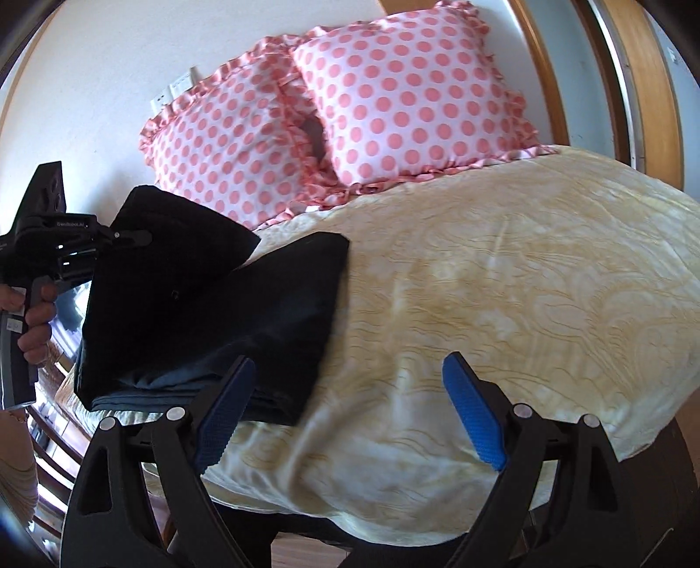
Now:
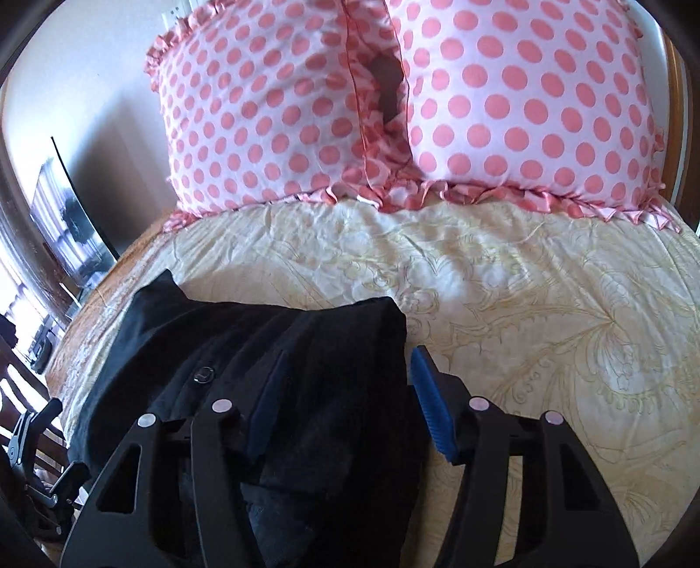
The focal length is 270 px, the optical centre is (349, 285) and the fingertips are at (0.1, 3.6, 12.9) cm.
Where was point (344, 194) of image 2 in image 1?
[298, 212]
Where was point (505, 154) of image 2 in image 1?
[391, 153]
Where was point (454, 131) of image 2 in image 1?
[357, 151]
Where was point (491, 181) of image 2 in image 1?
[389, 175]
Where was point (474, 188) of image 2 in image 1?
[380, 183]
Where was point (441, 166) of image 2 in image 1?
[355, 176]
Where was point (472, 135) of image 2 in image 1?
[368, 149]
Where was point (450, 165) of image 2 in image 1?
[360, 173]
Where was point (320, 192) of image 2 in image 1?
[282, 213]
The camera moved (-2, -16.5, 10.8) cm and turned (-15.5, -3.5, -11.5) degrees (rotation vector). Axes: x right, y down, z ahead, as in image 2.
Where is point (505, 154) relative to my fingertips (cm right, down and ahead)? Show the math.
Same point in image 1: (391, 153)
Lens distortion: too large to triangulate
Estimated depth: about 23.3 cm
Right of the camera: about 17.1 cm
Down from the camera: about -14.3 cm
From the fingertips = (right, down, depth) - fingertips = (17.1, -14.3, 23.3) - (0.1, 3.6, 12.9) = (17.0, -17.9, 10.4) cm
Is that point where the fingertips would close? no
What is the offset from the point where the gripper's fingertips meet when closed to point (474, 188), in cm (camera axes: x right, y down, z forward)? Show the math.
Same point in image 1: (380, 183)
Lens distortion: large, but it has little effect on this depth
Without the rotation = (380, 183) rotated by (15.5, 3.5, 11.5) degrees = (434, 98)
Shift in y = 98 - 188 = -90 px
Pixels from centre = 98 - 285 = -187 px
Depth = (focal length * move down - pixels from centre * move ahead) / shift = (270 * (-16.5) - (-187) * 10.8) / (-90) = (-4455 - (-2019.6)) / (-90) = -2435.4 / (-90) = 27.1 cm
Right of the camera: about 14.3 cm
Down from the camera: about -11.1 cm
From the fingertips = (right, down, depth) - fingertips = (14.3, -11.1, 27.1) - (0.1, 3.6, 12.9) = (14.2, -14.7, 14.2) cm
Is that point where the fingertips would close? no
